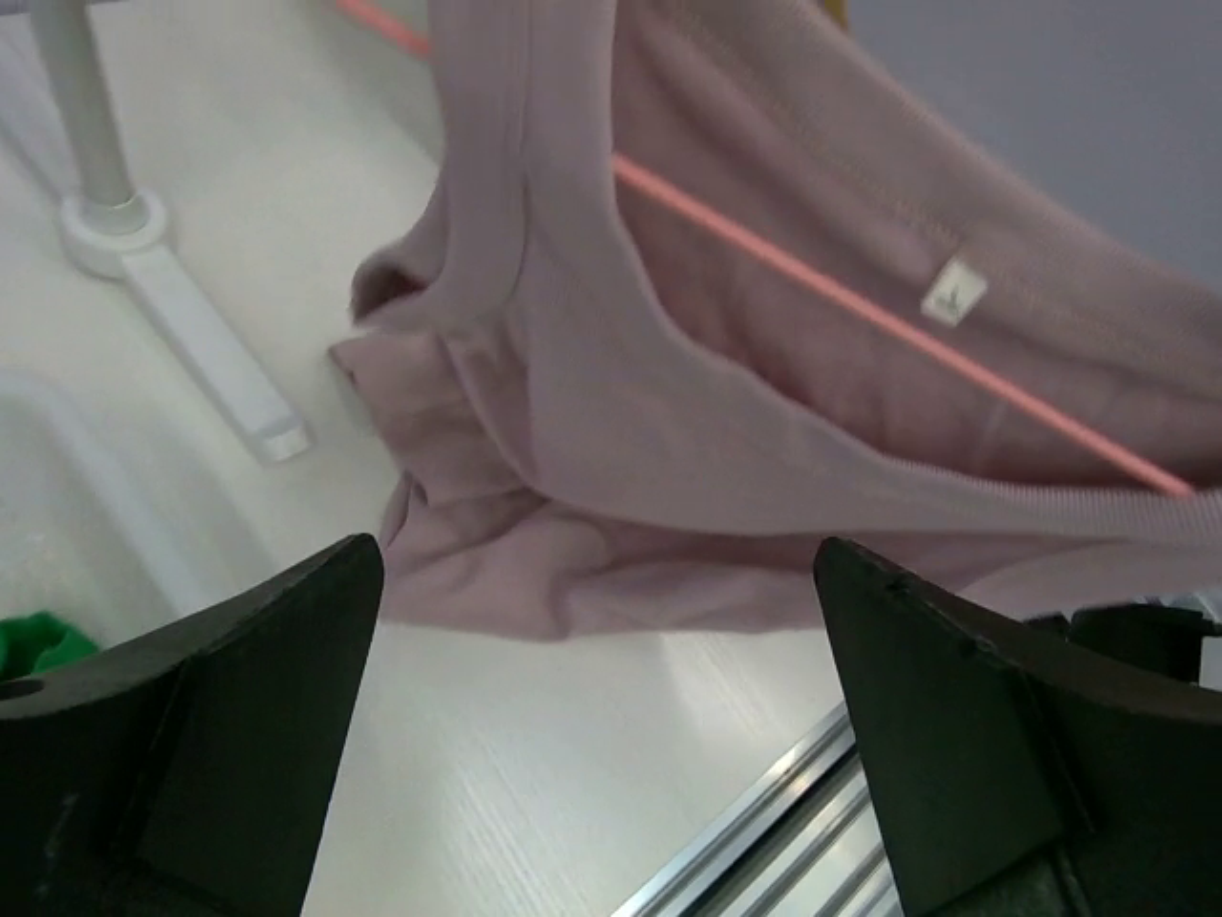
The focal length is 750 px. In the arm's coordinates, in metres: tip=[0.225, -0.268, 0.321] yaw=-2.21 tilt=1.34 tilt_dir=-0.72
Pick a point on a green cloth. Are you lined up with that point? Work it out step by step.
Green cloth: pixel (41, 640)
Spot straight below the gripper: (427, 734)
Gap right in the image ≈ -0.186 m
Gap up in the image ≈ 0.030 m
Image right, in the arm's axes = (cos(yaw), sin(yaw)) = (cos(-2.21), sin(-2.21)) = (-0.597, -0.803)
Image up, in the arm's axes = (-sin(yaw), cos(yaw)) = (0.803, -0.597)
Move = gap right · image right + gap up · image up = -0.186 · (-0.597, -0.803) + 0.030 · (0.803, -0.597) = (0.135, 0.131) m
New position = tip + move = (0.225, -0.268) + (0.135, 0.131) = (0.360, -0.137) m
Length of the move = √(0.135² + 0.131²) = 0.188 m
Lined up (within 0.02 m)? 0.188 ≥ 0.02, so no
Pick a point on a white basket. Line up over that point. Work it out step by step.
White basket: pixel (90, 554)
Spot straight below the gripper: (427, 734)
Gap right in the image ≈ -0.182 m
Gap up in the image ≈ 0.078 m
Image right, in the arm's axes = (cos(yaw), sin(yaw)) = (cos(-2.21), sin(-2.21)) = (-0.597, -0.803)
Image up, in the arm's axes = (-sin(yaw), cos(yaw)) = (0.803, -0.597)
Move = gap right · image right + gap up · image up = -0.182 · (-0.597, -0.803) + 0.078 · (0.803, -0.597) = (0.171, 0.100) m
New position = tip + move = (0.225, -0.268) + (0.171, 0.100) = (0.396, -0.168) m
Length of the move = √(0.171² + 0.100²) = 0.198 m
Lined up before the move (within 0.02 m)? 0.198 ≥ 0.02, so no
